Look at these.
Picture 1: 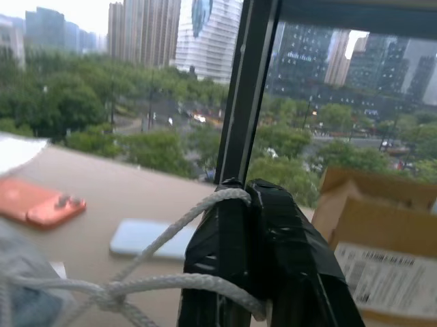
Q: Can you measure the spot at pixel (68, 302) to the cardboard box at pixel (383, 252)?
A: 279 millimeters
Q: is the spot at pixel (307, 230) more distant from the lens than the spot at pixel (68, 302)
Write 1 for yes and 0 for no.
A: 0
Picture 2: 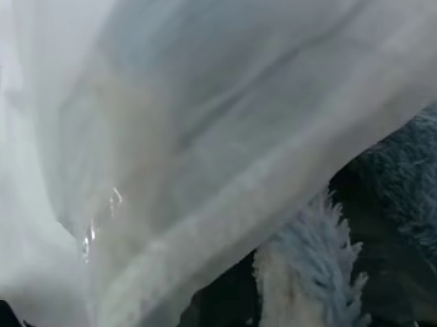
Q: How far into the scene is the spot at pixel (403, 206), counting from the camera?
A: 75 millimeters
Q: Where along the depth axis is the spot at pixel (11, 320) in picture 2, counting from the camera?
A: 171 millimeters
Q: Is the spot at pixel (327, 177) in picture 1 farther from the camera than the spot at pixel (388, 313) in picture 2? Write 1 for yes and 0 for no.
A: 1
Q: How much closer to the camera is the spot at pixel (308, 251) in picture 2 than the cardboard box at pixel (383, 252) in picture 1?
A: 179 millimeters
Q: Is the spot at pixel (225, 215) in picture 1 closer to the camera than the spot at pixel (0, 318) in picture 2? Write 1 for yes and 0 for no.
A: 1
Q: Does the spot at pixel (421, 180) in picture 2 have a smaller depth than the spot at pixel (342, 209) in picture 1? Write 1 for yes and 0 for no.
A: 1
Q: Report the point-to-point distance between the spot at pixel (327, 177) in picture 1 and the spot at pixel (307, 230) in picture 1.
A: 256 millimeters
